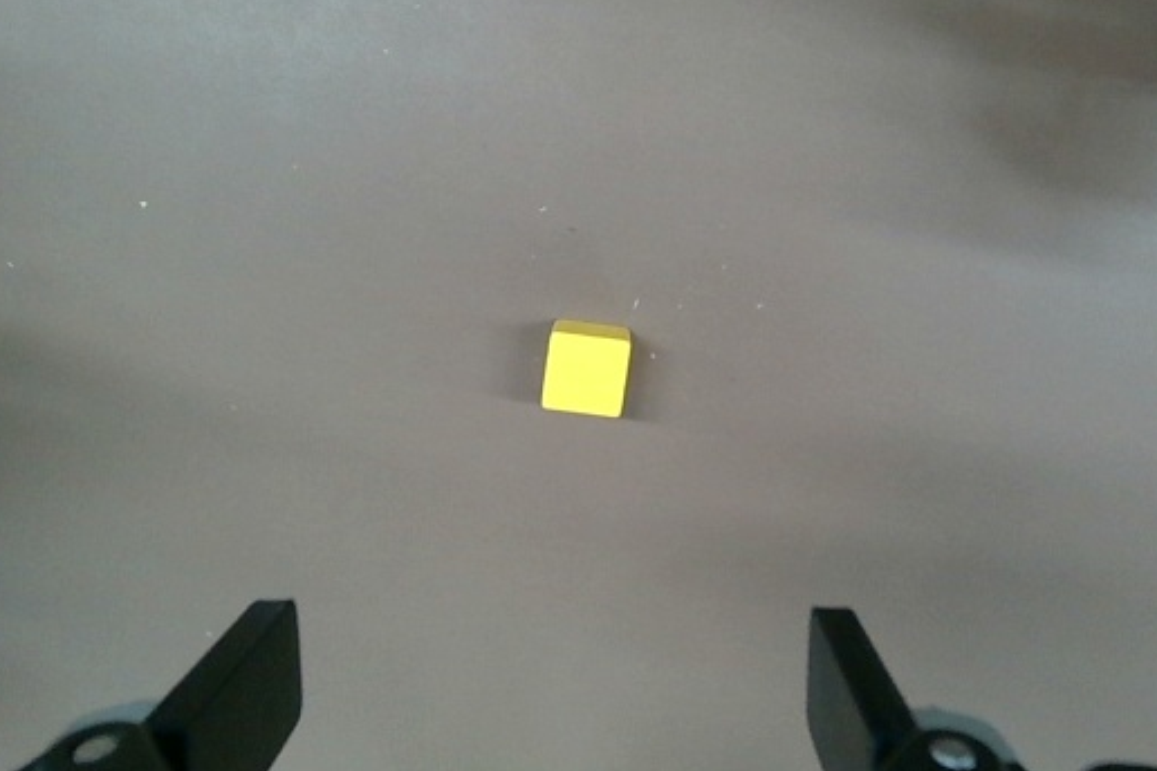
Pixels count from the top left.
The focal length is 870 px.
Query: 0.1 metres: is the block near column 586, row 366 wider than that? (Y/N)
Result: N
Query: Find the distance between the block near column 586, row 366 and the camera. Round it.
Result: 53 centimetres
